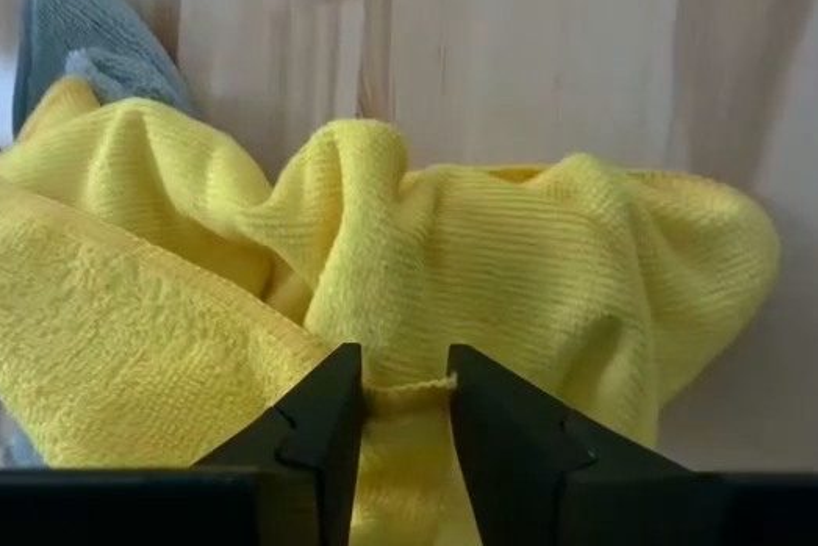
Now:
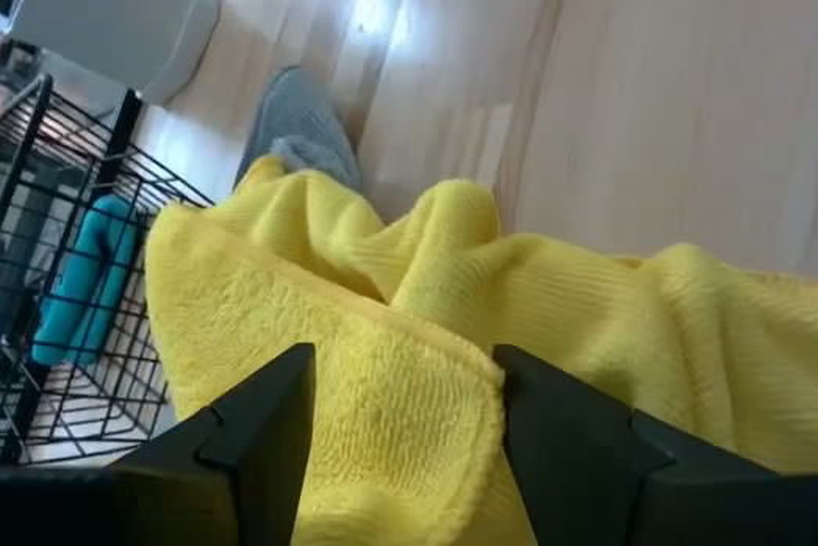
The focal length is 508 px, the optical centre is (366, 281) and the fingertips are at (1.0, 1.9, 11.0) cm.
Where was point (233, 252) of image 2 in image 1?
[68, 230]
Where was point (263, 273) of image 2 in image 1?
[120, 259]
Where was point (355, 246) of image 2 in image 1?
[250, 216]
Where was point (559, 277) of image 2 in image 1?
[491, 220]
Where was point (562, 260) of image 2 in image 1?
[487, 198]
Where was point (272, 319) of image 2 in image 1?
[149, 321]
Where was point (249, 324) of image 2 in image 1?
[114, 328]
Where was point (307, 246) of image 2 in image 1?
[168, 208]
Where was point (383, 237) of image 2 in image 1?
[282, 199]
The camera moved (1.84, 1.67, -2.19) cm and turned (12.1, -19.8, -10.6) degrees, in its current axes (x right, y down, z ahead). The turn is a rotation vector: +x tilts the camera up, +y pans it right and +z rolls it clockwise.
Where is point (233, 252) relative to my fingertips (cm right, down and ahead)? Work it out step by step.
Same point in image 1: (68, 230)
Lens distortion: small
With the camera's turn undone = (68, 230) rotated by (-12.1, 19.8, 10.6) degrees = (275, 306)
Parallax in y = 306 - 252 = 54 px
Pixels from centre = 306 - 281 = 25 px
Depth = (focal length × move down - pixels from centre × move ahead) / parallax = (508 × 1.67 - 25 × (-2.19)) / 54 = (848.36 - (-54.75)) / 54 = 903.11 / 54 = 16.7 cm
Right of the camera = (x - centre x) × depth / focal length = (233 - 366) × 16.7 / 508 = -4.4 cm
Down from the camera = (y - centre y) × depth / focal length = (252 - 281) × 16.7 / 508 = -1.0 cm
From the fingertips = (right, down, depth) - fingertips = (-4.4, -1.0, 16.7) - (1.0, 1.9, 11.0) = (-5.4, -2.9, 5.7) cm
Is that point where the fingertips would close? no
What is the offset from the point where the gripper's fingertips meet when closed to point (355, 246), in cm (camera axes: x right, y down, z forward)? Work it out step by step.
Same point in image 1: (250, 216)
Lens distortion: small
With the camera's turn undone = (250, 216) rotated by (-12.1, 19.8, 10.6) degrees = (431, 321)
Parallax in x = 431 - 355 = 76 px
Pixels from centre = 431 - 366 = 65 px
Depth = (focal length × move right - pixels from centre × move ahead) / parallax = (508 × 1.84 - 65 × (-2.19)) / 76 = (934.72 - (-142.35)) / 76 = 1077.07 / 76 = 14.2 cm
Right of the camera = (x - centre x) × depth / focal length = (355 - 366) × 14.2 / 508 = -0.3 cm
Down from the camera = (y - centre y) × depth / focal length = (246 - 281) × 14.2 / 508 = -1.0 cm
From the fingertips = (right, down, depth) - fingertips = (-0.3, -1.0, 14.2) - (1.0, 1.9, 11.0) = (-1.3, -2.9, 3.2) cm
Is that point where the fingertips would close? no
